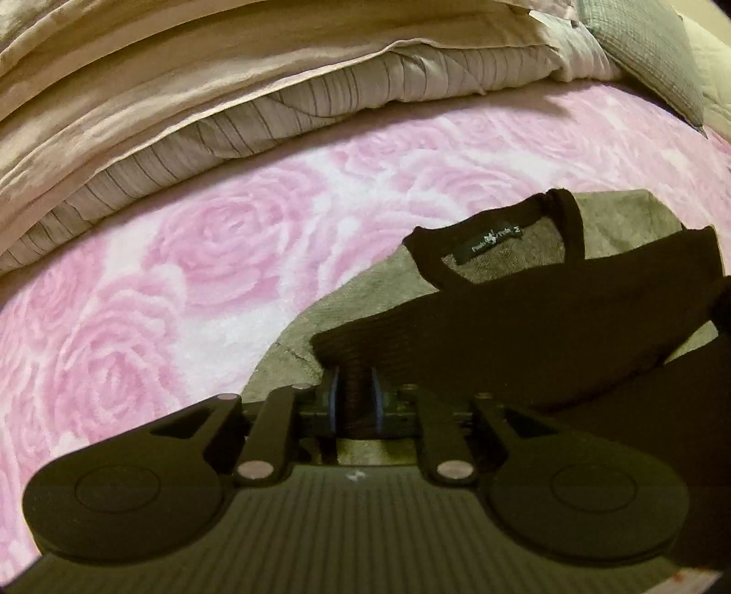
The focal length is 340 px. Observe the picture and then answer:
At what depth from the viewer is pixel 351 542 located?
0.04 m

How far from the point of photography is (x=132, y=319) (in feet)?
0.57

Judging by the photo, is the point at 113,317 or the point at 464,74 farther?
the point at 464,74

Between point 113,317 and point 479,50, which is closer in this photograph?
point 113,317

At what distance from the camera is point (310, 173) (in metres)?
0.23

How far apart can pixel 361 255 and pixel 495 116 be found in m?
0.22

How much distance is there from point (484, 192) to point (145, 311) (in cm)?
24.4

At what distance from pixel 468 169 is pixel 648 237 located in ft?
0.53

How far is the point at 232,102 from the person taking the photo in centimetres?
18.9

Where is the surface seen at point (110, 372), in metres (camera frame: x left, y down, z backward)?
(0.149, 0.043, -0.157)

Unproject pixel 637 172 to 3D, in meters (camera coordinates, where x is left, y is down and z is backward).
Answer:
(-0.301, -0.141, -0.259)

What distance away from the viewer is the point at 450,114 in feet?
0.92

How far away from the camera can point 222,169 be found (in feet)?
0.78

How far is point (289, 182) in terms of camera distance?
0.23 metres

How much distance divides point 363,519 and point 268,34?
26.2 cm

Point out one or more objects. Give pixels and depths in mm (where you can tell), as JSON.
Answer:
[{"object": "dark brown sweater", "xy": [526, 329]}, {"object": "pink rose blanket", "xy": [183, 256], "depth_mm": 197}]

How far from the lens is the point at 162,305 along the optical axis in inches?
7.09
